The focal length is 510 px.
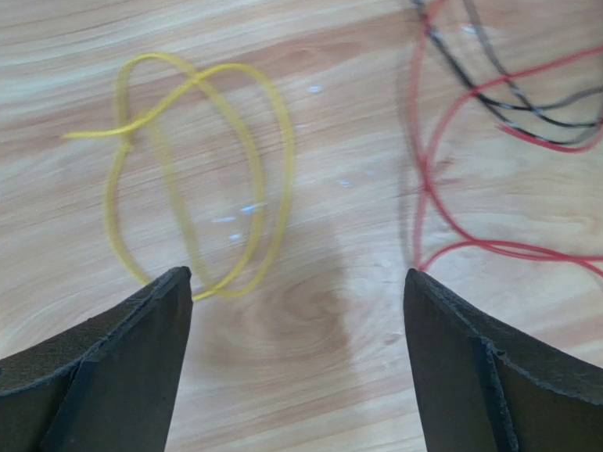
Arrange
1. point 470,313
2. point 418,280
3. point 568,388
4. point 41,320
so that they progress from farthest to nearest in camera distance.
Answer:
point 41,320, point 418,280, point 470,313, point 568,388

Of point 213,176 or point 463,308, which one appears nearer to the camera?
point 463,308

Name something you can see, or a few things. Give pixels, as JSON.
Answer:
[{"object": "yellow cable", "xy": [169, 175]}]

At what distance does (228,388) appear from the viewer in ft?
0.660

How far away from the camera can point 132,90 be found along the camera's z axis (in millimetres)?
203

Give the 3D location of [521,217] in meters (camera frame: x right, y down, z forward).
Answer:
(0.090, -0.004, 0.208)

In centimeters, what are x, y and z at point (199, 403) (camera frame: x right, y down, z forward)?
(-4.0, 7.0, 20.1)

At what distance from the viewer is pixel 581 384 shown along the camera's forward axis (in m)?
0.071

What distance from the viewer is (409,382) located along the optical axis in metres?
0.204

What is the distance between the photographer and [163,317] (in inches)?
4.60

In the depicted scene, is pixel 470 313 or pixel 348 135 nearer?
pixel 470 313

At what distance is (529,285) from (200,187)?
139 millimetres

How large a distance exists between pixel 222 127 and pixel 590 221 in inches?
6.16

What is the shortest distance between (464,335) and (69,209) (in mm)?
164

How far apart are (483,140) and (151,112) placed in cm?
13.6

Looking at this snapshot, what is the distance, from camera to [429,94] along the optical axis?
20.8cm

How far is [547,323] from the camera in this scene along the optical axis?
0.681 ft

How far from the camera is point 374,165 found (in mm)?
206
